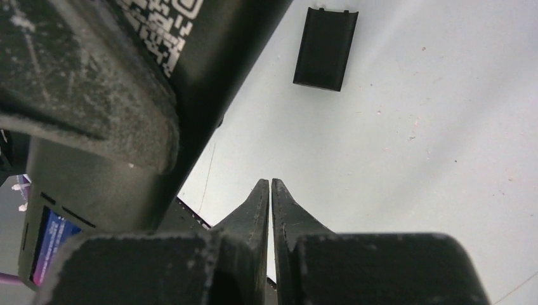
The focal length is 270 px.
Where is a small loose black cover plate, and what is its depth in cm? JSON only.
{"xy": [325, 49], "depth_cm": 22.0}
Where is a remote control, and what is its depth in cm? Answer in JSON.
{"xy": [209, 44], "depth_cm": 4.6}
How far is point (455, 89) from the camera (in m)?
0.198
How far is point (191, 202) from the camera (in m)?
0.279
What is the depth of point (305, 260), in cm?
3.4
